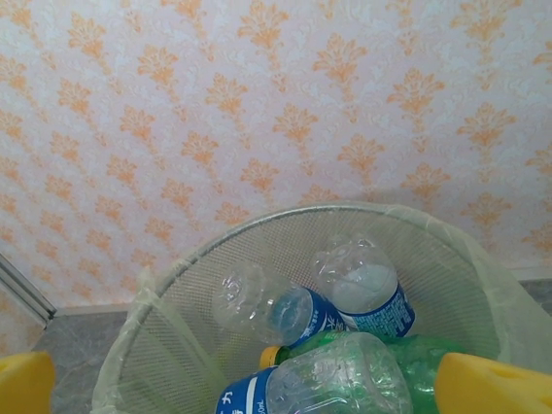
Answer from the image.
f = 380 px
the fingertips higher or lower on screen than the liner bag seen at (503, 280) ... lower
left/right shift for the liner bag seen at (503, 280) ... 141 millimeters to the right
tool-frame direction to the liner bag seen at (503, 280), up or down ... down
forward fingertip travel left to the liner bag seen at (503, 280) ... 104 millimeters
